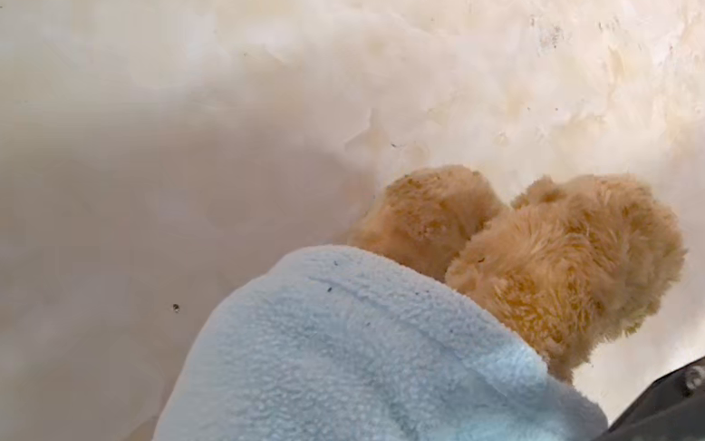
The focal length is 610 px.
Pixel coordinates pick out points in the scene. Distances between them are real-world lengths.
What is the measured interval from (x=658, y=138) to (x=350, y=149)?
0.829ft

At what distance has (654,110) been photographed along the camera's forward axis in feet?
1.398

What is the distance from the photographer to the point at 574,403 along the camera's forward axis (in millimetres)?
132

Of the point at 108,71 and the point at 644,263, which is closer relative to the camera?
the point at 644,263

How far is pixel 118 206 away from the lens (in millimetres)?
263

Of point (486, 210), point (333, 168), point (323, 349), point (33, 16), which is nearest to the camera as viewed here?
point (323, 349)

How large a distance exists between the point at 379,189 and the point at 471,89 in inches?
3.45

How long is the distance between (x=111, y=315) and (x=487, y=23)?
0.247 meters

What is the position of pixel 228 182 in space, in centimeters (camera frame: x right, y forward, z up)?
(-4.6, 28.1, 1.3)

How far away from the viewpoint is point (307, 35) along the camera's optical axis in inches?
12.45

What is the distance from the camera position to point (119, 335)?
250mm

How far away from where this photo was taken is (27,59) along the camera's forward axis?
266mm

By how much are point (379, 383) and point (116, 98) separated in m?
0.182

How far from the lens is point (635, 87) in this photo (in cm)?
42.2

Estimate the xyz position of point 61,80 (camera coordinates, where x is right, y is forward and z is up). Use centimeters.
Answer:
(-9.7, 26.8, 4.4)

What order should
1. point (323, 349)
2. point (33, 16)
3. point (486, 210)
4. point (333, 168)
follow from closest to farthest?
point (323, 349), point (486, 210), point (33, 16), point (333, 168)

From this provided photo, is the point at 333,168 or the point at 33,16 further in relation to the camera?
the point at 333,168

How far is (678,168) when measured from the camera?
0.423 metres

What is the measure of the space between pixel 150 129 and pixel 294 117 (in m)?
0.058

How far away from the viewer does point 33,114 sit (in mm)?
261

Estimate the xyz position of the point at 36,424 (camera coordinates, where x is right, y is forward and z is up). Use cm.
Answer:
(-9.8, 23.4, -6.4)

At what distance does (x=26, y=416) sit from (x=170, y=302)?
0.180 feet

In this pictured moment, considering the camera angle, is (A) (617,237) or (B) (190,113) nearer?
(A) (617,237)
